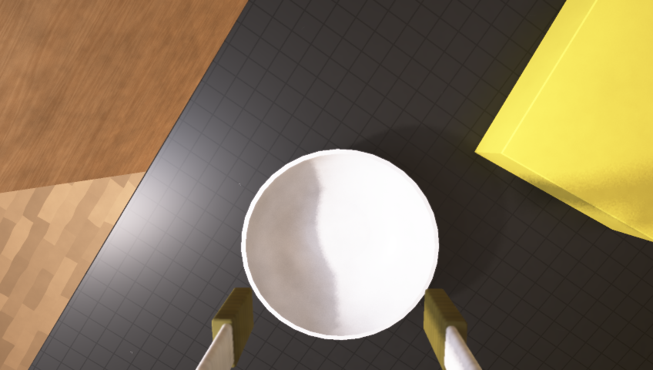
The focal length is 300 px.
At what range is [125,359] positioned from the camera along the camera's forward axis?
0.282 m

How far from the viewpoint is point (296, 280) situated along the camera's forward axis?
25.4 centimetres

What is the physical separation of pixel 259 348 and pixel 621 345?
0.327 m

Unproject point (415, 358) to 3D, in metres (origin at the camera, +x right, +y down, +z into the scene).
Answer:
(0.082, 0.158, 0.277)

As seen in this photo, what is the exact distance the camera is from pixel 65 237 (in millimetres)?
1074

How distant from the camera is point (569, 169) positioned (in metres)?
0.212

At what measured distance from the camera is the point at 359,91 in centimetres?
24.7

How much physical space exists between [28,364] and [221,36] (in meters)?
1.408

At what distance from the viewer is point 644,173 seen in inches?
8.33

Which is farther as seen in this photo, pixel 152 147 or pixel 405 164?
pixel 152 147

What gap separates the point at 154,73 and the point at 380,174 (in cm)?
75.4

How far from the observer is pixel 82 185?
104.8 centimetres

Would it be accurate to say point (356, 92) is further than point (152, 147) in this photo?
No

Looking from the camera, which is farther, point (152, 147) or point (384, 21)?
point (152, 147)

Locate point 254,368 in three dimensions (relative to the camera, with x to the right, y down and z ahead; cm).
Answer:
(-6.7, 17.0, 28.1)

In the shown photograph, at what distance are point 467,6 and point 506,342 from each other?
0.289 metres

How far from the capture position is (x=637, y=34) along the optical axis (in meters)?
0.200
